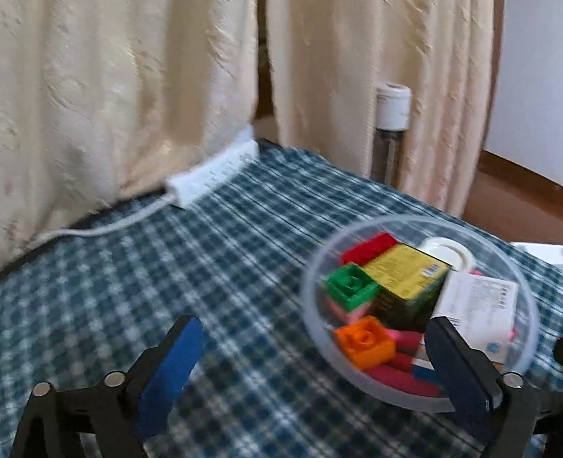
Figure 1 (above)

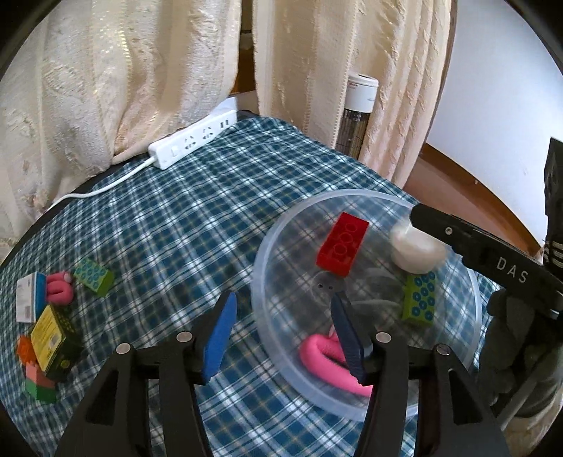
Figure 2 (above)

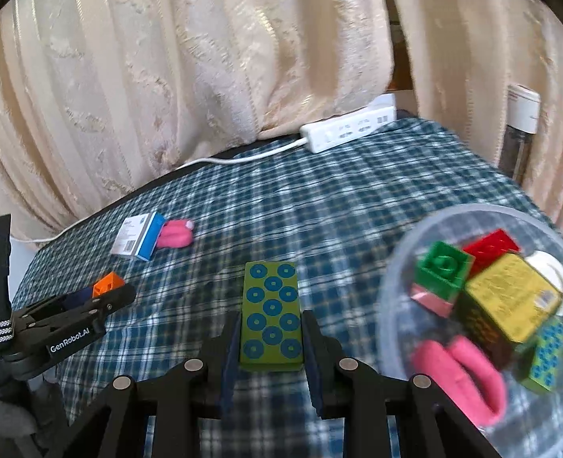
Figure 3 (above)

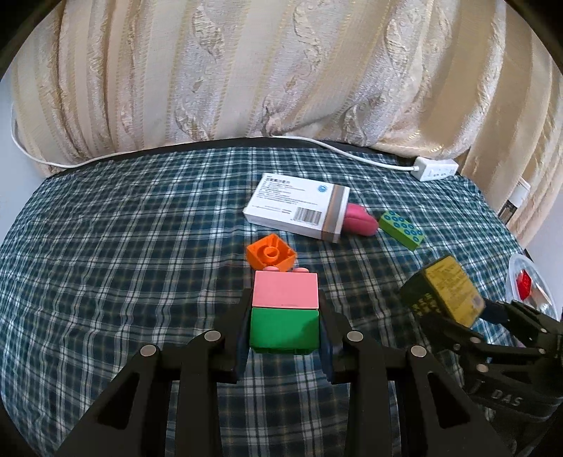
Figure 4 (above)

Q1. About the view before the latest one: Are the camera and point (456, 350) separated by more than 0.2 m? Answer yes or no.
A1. no

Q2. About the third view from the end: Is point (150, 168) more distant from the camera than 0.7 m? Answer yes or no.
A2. no

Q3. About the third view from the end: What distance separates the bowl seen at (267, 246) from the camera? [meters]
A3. 0.180

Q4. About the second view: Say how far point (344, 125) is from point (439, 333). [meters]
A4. 0.540

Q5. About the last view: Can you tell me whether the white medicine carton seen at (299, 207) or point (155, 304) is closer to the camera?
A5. point (155, 304)

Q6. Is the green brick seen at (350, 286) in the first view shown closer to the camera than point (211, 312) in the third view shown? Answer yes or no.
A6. no

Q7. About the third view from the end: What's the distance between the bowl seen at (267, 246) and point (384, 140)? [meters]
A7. 1.069

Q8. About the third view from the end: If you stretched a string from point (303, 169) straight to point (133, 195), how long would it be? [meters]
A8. 0.263

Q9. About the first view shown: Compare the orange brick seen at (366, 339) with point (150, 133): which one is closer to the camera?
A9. orange brick seen at (366, 339)

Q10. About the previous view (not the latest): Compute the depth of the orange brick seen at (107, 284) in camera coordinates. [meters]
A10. 0.188

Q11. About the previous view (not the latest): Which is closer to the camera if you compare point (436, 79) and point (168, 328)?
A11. point (168, 328)

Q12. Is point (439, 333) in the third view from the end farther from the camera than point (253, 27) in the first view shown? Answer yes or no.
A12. no

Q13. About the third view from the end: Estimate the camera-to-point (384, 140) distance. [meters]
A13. 0.950

